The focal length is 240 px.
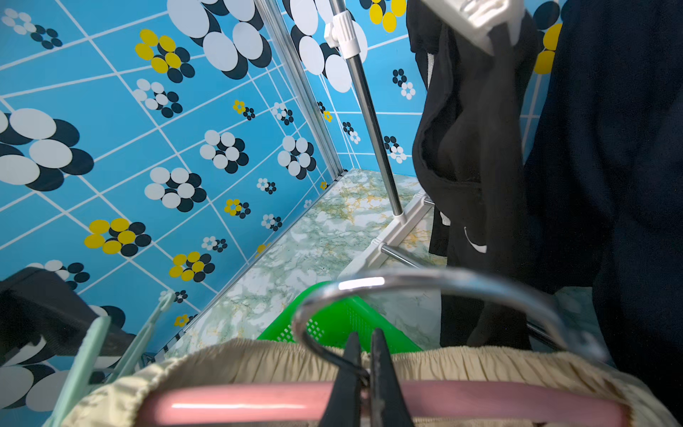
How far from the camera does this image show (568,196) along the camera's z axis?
315 mm

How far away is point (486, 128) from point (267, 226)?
0.750 meters

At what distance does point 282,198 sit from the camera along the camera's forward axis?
0.796 meters

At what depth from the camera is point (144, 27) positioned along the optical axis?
19.25 inches

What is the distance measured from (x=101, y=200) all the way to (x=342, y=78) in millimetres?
604

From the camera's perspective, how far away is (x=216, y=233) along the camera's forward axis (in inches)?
26.16

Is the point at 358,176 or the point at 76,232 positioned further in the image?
the point at 358,176

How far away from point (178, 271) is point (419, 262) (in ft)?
1.992

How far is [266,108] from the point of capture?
0.702 meters

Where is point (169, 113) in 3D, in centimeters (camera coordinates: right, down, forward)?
(-42.5, -20.5, 54.4)

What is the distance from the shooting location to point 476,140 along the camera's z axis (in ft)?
0.427

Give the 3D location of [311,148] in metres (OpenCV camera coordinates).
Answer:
(-0.155, -0.202, 0.846)

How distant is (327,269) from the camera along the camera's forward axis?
0.563 m

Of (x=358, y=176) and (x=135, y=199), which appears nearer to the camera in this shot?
(x=135, y=199)

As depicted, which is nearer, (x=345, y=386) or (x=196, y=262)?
(x=345, y=386)

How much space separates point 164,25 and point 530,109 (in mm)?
762

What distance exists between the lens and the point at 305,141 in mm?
822
